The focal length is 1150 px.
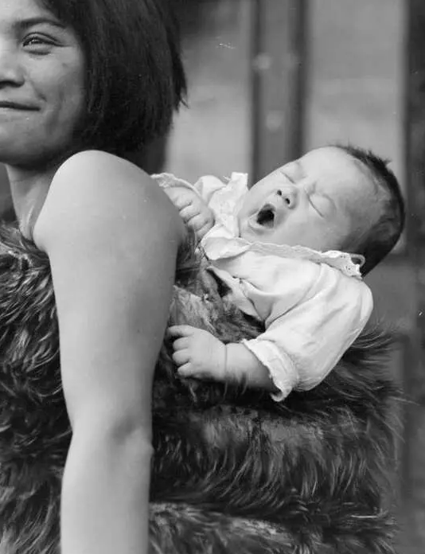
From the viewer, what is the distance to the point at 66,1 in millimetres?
2400

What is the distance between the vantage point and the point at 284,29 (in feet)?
10.6

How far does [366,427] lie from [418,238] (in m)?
0.56

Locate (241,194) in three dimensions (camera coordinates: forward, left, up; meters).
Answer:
(2.56, -0.06, 0.18)

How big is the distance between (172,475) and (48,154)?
724 millimetres

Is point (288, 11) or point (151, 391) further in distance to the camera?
point (288, 11)

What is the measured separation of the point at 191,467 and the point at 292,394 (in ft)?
0.87

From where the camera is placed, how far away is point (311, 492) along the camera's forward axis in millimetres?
2431

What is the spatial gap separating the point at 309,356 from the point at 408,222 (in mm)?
588

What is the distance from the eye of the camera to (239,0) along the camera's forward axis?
9.43 feet

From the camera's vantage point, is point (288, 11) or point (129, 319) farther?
point (288, 11)

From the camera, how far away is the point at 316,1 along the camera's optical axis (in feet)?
10.9

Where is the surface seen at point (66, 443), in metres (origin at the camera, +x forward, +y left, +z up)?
(2.27, 0.29, -0.33)

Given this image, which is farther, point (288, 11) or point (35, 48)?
point (288, 11)

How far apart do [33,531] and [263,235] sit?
774 millimetres

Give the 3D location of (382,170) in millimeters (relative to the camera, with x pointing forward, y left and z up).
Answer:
(2557, -378, 237)

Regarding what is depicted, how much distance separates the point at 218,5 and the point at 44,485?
1.19 meters

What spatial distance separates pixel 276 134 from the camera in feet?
9.07

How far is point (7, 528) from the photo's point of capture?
2.34 metres

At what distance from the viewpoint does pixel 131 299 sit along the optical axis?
87.0 inches

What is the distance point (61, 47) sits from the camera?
2394mm
